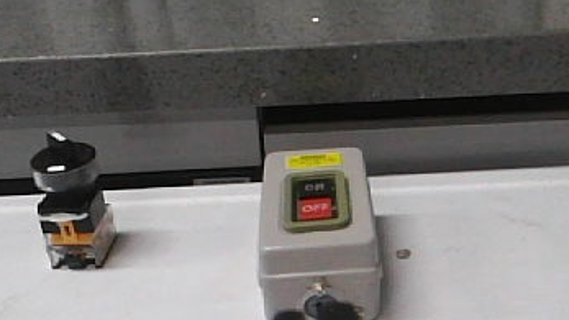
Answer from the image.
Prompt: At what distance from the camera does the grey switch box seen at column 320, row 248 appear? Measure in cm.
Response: about 37.4 centimeters

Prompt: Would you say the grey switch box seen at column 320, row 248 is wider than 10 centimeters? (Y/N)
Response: N

